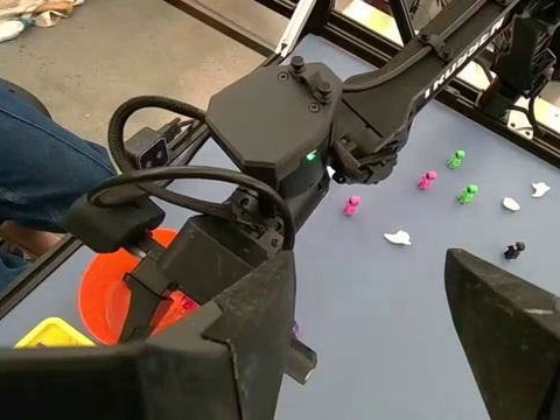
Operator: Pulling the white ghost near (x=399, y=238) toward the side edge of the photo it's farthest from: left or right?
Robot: left
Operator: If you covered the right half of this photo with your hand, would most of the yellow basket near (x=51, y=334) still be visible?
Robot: yes
